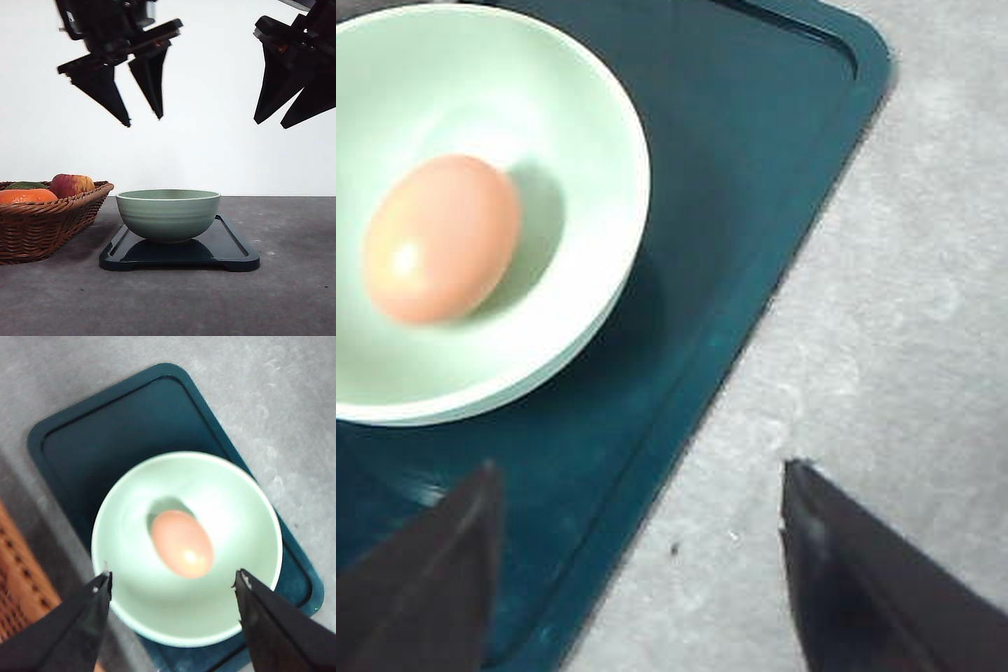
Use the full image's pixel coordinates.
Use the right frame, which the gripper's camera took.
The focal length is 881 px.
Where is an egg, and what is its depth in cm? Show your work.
Location: (440, 237)
Edges: (401, 321), (481, 160)
Size in pixels = sqrt((481 - 401)^2 + (321 - 160)^2) = 180 px
True size ≈ 5.5 cm
Distance = focal length * true size / size in pixels = 881 * 5.5 / 180 = 26.9 cm
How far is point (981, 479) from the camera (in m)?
0.262
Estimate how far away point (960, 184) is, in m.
0.304
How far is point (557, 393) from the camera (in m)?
0.280
